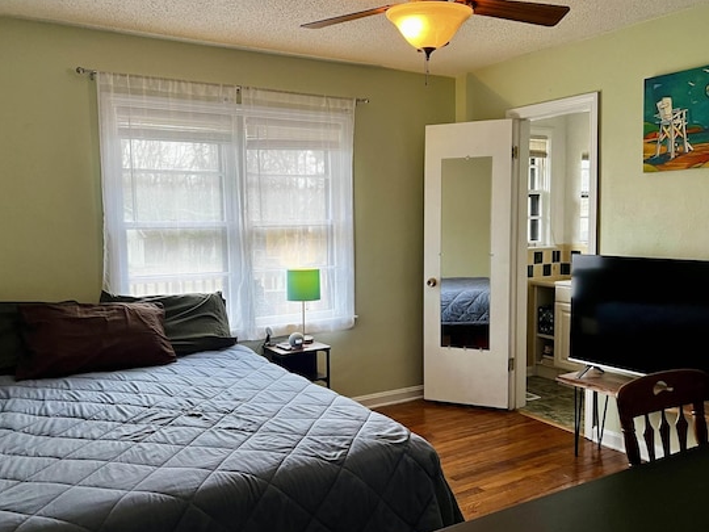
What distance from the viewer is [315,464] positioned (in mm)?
1977

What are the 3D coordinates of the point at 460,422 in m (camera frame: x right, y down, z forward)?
(0.74, 1.10, 4.29)

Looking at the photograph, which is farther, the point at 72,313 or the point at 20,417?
the point at 72,313

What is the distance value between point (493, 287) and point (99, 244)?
2691 mm

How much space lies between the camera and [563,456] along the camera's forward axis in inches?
144

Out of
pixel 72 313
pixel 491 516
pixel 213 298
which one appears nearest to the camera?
pixel 491 516

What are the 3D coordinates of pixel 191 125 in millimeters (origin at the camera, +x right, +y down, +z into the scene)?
(-1025, -881, 3834)

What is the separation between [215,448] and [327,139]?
2.75 metres

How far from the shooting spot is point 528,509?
1260mm

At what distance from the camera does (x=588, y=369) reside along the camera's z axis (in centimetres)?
370

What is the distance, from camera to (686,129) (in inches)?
130

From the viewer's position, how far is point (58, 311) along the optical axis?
317 centimetres

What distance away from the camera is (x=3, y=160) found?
11.1 ft

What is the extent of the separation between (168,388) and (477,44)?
2883 mm

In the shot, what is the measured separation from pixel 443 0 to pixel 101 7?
6.26 ft

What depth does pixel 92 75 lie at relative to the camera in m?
3.58

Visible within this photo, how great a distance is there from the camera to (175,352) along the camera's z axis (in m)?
3.41

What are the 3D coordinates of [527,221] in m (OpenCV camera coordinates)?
(1.27, -0.33, 4.50)

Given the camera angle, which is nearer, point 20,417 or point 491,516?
point 491,516

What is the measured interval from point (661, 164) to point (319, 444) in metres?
2.57

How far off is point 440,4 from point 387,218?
8.12 feet

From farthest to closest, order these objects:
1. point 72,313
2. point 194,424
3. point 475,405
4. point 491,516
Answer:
point 475,405 > point 72,313 > point 194,424 > point 491,516
